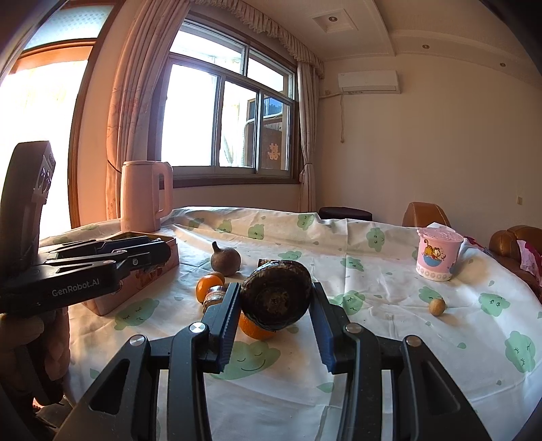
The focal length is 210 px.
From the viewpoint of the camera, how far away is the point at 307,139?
7.481 ft

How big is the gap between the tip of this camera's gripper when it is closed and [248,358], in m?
0.087

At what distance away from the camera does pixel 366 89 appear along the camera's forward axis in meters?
1.958

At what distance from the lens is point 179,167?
1.353m

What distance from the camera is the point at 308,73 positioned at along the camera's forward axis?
81.04 inches

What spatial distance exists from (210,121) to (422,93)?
2.442m

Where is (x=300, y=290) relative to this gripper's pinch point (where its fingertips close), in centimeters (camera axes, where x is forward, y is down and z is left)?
(-2.5, -0.7, -1.3)

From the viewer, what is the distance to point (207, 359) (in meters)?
0.063

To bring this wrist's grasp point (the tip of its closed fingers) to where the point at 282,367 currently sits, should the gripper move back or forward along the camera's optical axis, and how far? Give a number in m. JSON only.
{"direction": "forward", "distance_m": 0.024}

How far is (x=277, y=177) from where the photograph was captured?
2.243m

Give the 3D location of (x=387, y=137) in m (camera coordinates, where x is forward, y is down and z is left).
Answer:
(2.028, -1.147, -1.371)

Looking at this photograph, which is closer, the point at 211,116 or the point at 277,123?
the point at 211,116

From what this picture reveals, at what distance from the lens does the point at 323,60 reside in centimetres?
217.5

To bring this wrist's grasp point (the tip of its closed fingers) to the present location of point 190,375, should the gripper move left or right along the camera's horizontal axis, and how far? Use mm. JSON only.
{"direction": "left", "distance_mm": 27}

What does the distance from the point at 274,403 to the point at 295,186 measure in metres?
2.479

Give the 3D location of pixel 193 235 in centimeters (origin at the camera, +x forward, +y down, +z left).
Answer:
(49.4, 0.6, 19.9)

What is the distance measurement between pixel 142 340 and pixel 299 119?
2.679m

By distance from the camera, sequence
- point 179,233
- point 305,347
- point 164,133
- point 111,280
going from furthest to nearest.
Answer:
point 164,133 → point 179,233 → point 305,347 → point 111,280

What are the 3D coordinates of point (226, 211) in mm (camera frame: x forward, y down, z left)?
(577, -64, 131)

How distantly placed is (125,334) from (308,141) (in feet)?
8.265

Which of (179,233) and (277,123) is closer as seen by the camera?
(179,233)

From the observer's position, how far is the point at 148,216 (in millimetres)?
534

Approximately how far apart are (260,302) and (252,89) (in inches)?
88.51

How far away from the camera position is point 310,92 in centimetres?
214.8

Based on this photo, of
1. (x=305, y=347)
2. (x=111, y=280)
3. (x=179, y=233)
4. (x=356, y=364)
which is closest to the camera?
(x=356, y=364)

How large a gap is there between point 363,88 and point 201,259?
2752 millimetres
